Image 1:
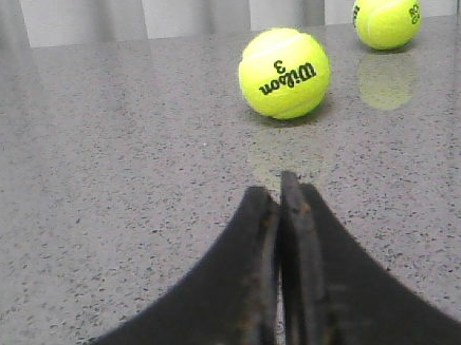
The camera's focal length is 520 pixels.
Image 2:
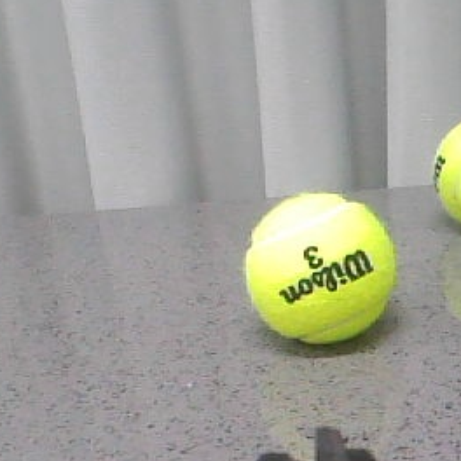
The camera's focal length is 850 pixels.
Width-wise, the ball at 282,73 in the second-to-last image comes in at 6.9 centimetres.
